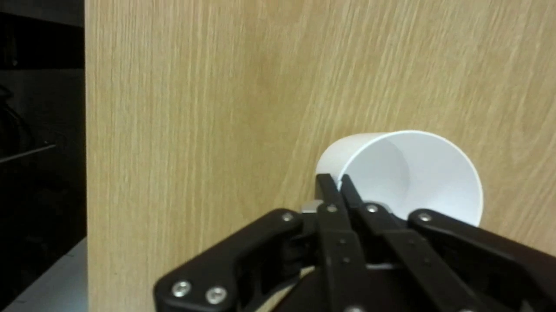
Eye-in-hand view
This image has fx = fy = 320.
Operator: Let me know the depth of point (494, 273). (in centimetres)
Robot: 10.0 centimetres
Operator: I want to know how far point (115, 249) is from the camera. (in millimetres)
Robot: 288 millimetres
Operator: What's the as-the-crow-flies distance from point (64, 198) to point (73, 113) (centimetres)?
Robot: 32.0 centimetres
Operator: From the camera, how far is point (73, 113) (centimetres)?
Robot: 109.3 centimetres
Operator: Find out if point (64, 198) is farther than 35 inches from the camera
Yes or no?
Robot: Yes
